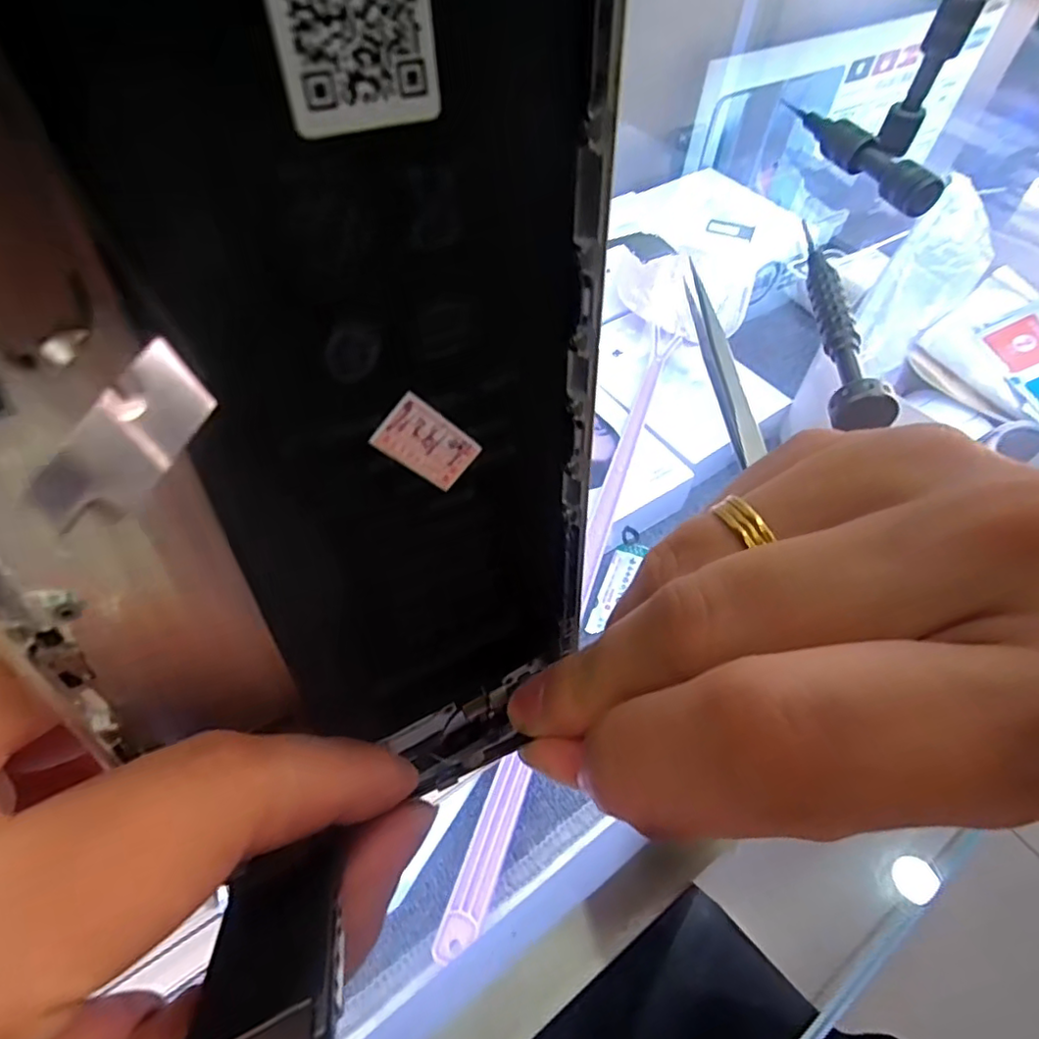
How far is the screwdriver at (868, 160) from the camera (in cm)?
29.7
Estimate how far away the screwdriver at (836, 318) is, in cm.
21.8
